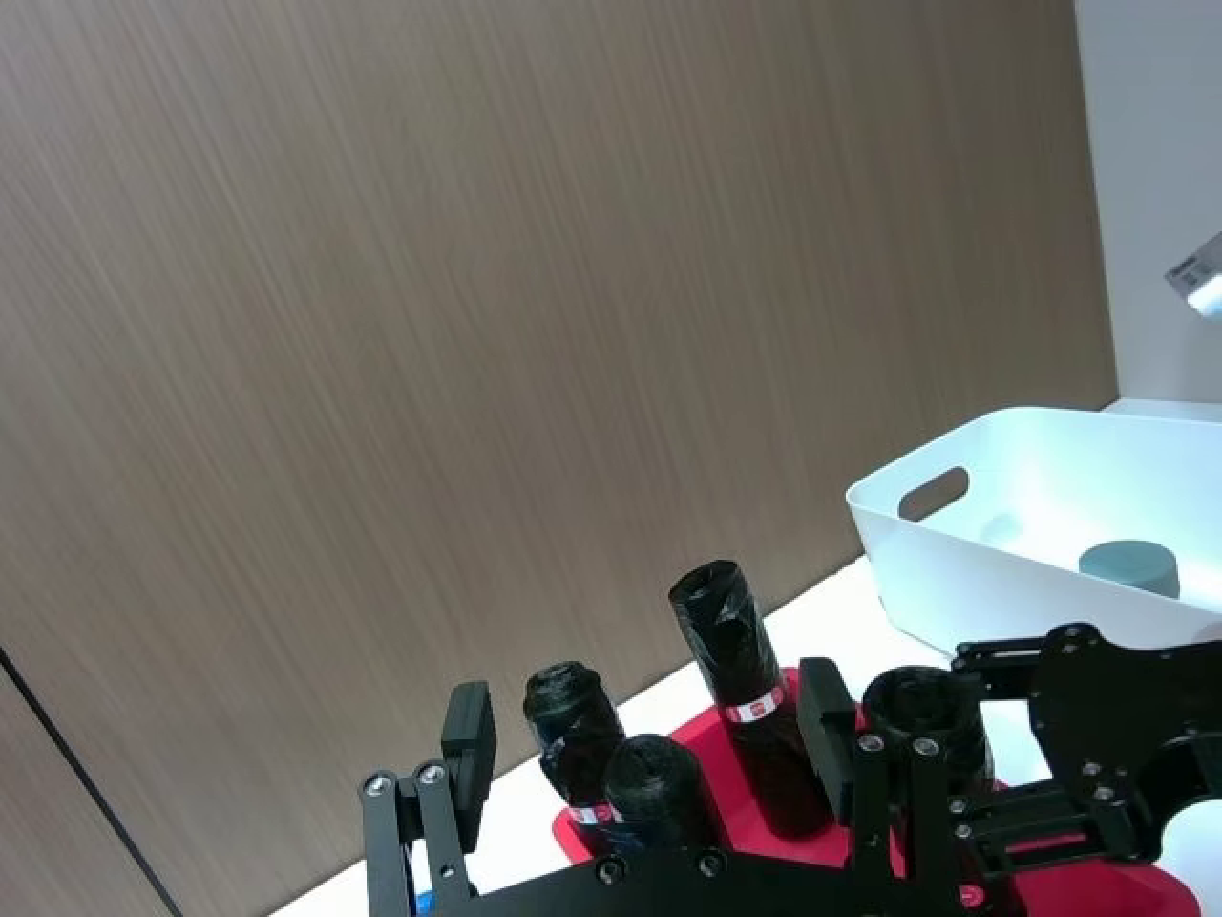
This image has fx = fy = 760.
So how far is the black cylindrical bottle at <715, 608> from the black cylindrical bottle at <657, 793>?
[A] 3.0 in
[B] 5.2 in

B

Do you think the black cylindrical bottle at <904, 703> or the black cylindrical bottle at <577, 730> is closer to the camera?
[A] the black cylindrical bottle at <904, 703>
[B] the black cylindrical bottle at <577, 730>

A

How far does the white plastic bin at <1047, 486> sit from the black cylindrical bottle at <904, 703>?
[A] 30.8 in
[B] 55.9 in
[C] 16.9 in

C

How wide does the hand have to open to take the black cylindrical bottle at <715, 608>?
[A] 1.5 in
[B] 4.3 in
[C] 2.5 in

A

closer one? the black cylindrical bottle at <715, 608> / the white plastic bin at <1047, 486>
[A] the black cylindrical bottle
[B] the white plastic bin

A

